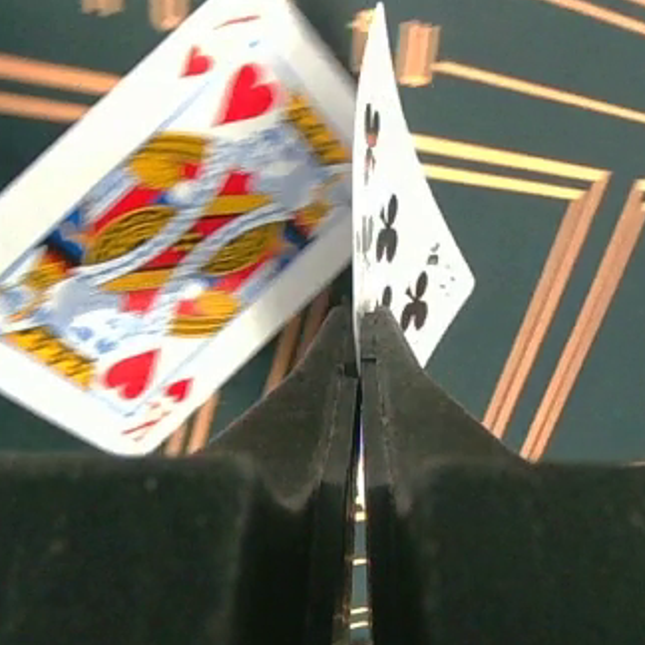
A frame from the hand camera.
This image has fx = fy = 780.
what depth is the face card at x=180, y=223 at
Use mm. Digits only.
151
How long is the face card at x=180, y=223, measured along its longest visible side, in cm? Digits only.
9.0
